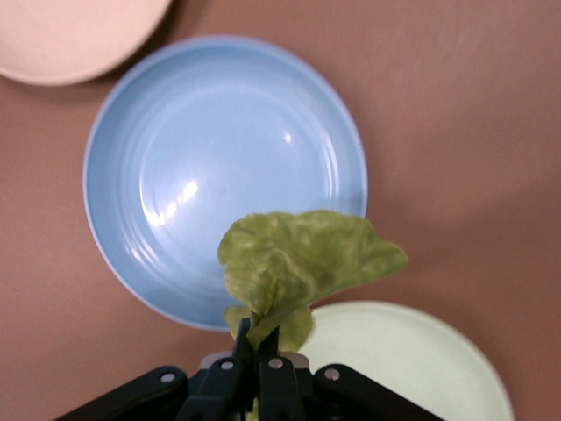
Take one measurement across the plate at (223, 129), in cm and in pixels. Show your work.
Physical size ≈ 19.8 cm
Opposite edges: (106, 259), (323, 79)
Apparent size = √((323 − 106)² + (259 − 79)²) = 282 px
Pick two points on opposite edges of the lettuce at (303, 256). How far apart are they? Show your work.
Physical size ≈ 7.8 cm
Opposite edges: (225, 318), (355, 216)
Apparent size = √((355 − 225)² + (318 − 216)²) = 165 px
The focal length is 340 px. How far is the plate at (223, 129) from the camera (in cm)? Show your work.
Distance = focal length × physical size ÷ apparent size = 340 × 19.8 ÷ 282 = 23.9 cm
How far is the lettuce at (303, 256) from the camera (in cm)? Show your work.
Distance = focal length × physical size ÷ apparent size = 340 × 7.8 ÷ 165 = 16.1 cm
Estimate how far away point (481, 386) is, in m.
0.23
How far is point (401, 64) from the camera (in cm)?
23.4
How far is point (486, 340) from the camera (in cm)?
24.8
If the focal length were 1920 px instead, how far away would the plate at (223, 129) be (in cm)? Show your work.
Distance = focal length × physical size ÷ apparent size = 1920 × 19.8 ÷ 282 = 134.8 cm
